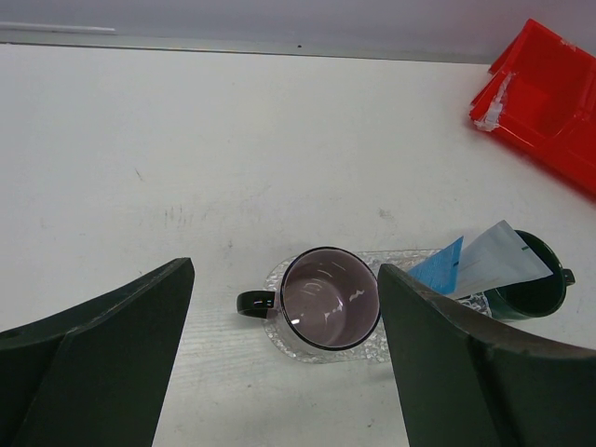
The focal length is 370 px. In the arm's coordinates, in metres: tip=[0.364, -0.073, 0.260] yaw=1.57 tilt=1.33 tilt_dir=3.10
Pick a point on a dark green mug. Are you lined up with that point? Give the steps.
Dark green mug: at (535, 298)
Spot straight below the gripper: (245, 345)
Offset right in the image ≈ 0.295 m
Offset up in the image ≈ 0.050 m
Image right, in the arm's axes = (cos(yaw), sin(yaw)) = (cos(1.57), sin(1.57)) = (0.001, 1.000)
Image up, in the arm's axes = (-sin(yaw), cos(yaw)) = (-1.000, 0.001)
Move = offset right × image right + offset up × image up = 0.295 × (0.001, 1.000) + 0.050 × (-1.000, 0.001) = (-0.050, 0.295) m
Goal = tip + move = (0.364, -0.073) + (-0.050, 0.295) = (0.314, 0.222) m
Length of the move = √((-0.050)² + 0.295²) = 0.299 m
Lined up (within 0.02 m)? 0.299 ≥ 0.02, so no
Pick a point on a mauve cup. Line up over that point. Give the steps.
Mauve cup: at (323, 306)
Spot straight below the gripper: (245, 345)
Offset right in the image ≈ 0.078 m
Offset up in the image ≈ 0.040 m
Image right, in the arm's axes = (cos(yaw), sin(yaw)) = (cos(1.57), sin(1.57)) = (0.001, 1.000)
Image up, in the arm's axes = (-sin(yaw), cos(yaw)) = (-1.000, 0.001)
Move = offset right × image right + offset up × image up = 0.078 × (0.001, 1.000) + 0.040 × (-1.000, 0.001) = (-0.040, 0.078) m
Goal = tip + move = (0.364, -0.073) + (-0.040, 0.078) = (0.324, 0.005) m
Length of the move = √((-0.040)² + 0.078²) = 0.088 m
Lined up before moving (within 0.02 m)? 0.088 ≥ 0.02, so no
